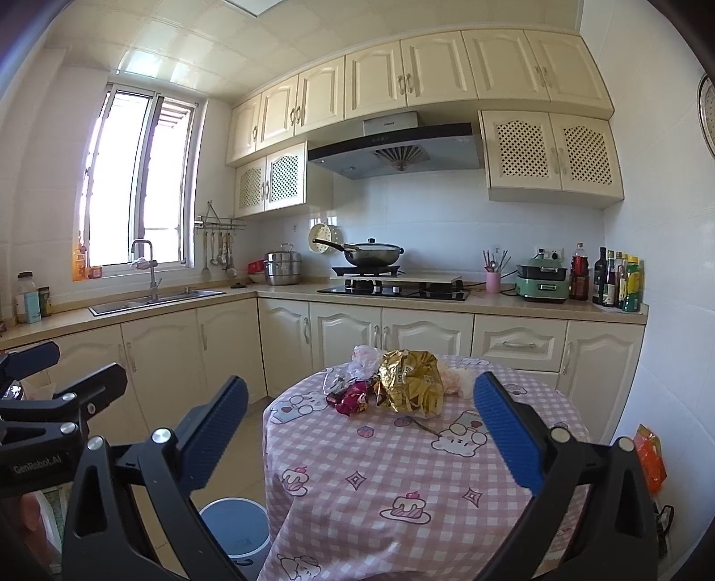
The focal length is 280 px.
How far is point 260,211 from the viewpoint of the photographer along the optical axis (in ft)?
6.173

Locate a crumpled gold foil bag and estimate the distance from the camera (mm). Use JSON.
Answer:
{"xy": [409, 384], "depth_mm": 448}

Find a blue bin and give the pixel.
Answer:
[237,532]

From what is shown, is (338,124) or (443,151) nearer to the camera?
(443,151)

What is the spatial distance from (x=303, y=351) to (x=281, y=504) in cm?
119.6

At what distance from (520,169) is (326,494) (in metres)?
1.445

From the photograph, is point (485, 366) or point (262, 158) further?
point (262, 158)

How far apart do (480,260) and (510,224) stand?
292 mm

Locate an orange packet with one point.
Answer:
[650,455]

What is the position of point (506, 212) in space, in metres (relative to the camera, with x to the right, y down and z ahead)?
(0.861, -0.510, 1.410)

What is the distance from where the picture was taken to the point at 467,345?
107.5 centimetres

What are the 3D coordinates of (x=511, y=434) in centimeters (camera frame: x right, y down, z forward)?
(5.2, 4.7, 7.7)

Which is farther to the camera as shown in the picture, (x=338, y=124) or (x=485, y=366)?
(x=338, y=124)

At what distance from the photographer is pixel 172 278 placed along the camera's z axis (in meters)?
1.585

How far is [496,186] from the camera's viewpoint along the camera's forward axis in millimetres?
1149

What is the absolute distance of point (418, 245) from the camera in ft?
5.560

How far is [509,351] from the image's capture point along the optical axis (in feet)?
3.254

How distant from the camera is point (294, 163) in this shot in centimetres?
168.3

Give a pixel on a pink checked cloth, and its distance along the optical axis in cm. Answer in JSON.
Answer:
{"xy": [401, 469], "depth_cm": 30.7}

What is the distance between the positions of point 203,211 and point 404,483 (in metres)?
2.116

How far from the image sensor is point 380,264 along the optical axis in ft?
4.935
